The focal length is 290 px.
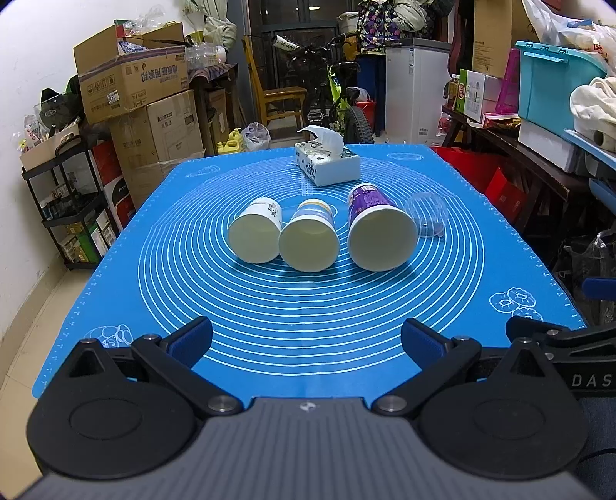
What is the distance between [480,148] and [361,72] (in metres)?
1.46

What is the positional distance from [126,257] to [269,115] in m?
2.07

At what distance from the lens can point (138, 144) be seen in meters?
0.97

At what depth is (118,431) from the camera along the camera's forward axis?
42 mm

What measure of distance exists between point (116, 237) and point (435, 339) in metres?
1.40

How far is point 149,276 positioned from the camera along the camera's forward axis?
35.2 centimetres

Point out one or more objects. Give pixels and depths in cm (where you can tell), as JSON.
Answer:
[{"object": "white cup", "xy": [255, 234], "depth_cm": 33.7}, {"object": "tissue box", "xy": [327, 164], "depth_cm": 49.4}, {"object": "purple cup", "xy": [379, 230], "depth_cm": 30.6}, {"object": "blue-and-yellow cup", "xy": [310, 239], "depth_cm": 31.8}, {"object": "clear plastic cup", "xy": [427, 214]}, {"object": "blue mat", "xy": [308, 307], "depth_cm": 29.9}]

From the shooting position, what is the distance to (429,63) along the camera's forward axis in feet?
3.98

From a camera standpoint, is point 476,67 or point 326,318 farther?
point 476,67

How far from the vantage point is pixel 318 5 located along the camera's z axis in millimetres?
2358

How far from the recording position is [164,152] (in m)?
1.04

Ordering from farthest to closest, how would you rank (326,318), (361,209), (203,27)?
(203,27) → (361,209) → (326,318)

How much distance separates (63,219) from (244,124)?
1551 millimetres

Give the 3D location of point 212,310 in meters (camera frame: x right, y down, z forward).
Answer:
(-0.108, 0.065, 0.303)

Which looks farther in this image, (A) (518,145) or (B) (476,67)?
(B) (476,67)

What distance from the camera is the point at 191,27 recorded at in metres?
1.50

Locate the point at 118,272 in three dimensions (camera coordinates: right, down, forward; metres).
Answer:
(-0.286, 0.031, 0.361)

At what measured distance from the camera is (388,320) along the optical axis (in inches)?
10.97
